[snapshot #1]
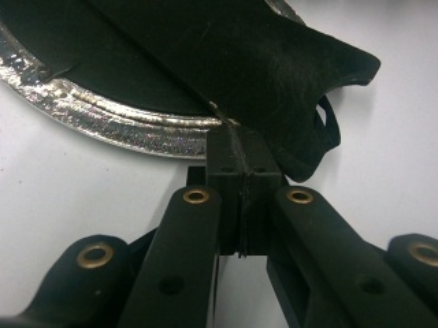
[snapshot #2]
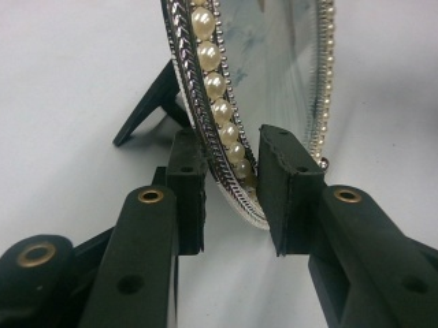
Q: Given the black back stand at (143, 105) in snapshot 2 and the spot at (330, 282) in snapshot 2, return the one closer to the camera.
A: Checking the black back stand at (143, 105) in snapshot 2 against the spot at (330, 282) in snapshot 2, the one with less depth is the spot at (330, 282) in snapshot 2.
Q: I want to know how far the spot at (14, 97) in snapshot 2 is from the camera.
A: In camera coordinates, the spot at (14, 97) in snapshot 2 has a depth of 21.4 cm.
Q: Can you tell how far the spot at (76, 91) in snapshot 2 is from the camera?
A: Seen from the camera, the spot at (76, 91) in snapshot 2 lies at a depth of 22.4 cm.
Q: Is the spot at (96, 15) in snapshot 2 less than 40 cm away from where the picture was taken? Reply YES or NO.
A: YES
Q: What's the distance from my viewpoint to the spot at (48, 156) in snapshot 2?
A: The range from the camera to the spot at (48, 156) in snapshot 2 is 18.4 cm.
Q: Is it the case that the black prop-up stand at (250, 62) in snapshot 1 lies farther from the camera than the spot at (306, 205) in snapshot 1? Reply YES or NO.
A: YES
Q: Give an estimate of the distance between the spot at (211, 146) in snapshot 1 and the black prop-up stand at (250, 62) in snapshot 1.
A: The distance of the spot at (211, 146) in snapshot 1 from the black prop-up stand at (250, 62) in snapshot 1 is about 4.4 cm.
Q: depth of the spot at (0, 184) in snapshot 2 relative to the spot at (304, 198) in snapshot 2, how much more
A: The depth offset of the spot at (0, 184) in snapshot 2 relative to the spot at (304, 198) in snapshot 2 is 8.8 cm.
